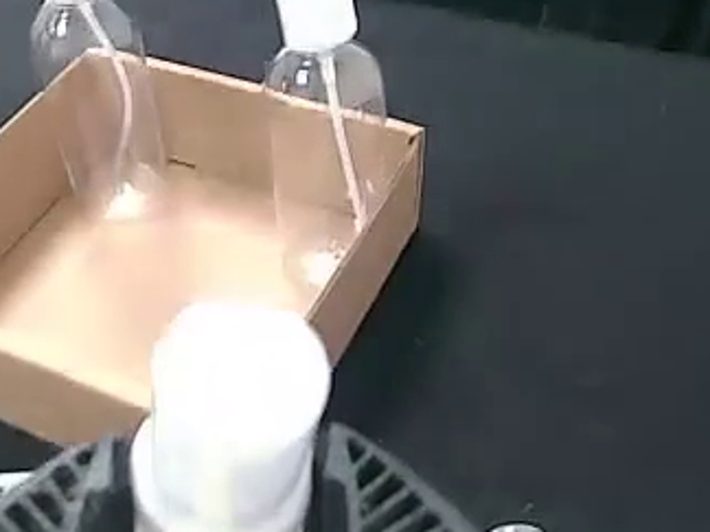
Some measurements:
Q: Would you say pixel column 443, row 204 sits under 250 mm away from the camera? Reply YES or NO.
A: NO
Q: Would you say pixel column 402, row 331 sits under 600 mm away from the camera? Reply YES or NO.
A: YES
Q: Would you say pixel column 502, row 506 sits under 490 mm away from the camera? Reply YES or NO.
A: YES
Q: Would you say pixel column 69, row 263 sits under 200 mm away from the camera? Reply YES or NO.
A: NO
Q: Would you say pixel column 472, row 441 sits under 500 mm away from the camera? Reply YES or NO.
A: YES
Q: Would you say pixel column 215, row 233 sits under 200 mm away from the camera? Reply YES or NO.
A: NO
